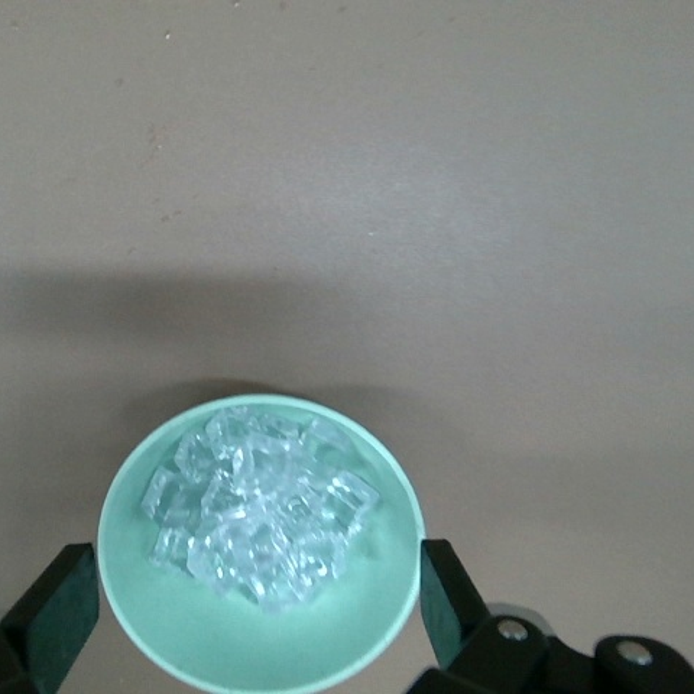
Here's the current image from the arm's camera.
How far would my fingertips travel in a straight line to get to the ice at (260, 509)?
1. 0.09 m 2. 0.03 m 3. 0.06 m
1
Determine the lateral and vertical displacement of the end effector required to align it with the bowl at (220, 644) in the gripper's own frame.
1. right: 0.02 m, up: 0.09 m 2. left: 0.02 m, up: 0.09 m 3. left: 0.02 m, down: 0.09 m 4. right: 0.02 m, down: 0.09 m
3
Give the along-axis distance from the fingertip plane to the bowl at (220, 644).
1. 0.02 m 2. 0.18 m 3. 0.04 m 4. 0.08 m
4
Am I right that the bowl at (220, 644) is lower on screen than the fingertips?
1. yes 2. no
1
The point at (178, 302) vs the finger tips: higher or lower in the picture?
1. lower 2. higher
2
